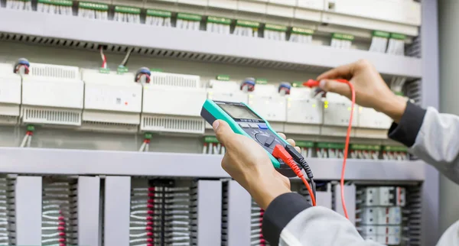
Need depth of the multimeter lcd display at x=239, y=111 from the camera. Report lengths in centimetres. A rough figure will do. Leave out the unit. -> 120
Need to know how long the multimeter lcd display at x=239, y=111 is before moving on. Report lengths in centimetres. A rough figure will do. Leave out the unit. -> 8
